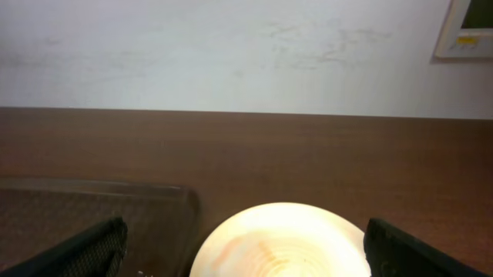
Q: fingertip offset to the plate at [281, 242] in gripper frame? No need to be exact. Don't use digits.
Right forty-one millimetres, then down one hundred fifty-four millimetres, then forward one hundred thirty-five millimetres

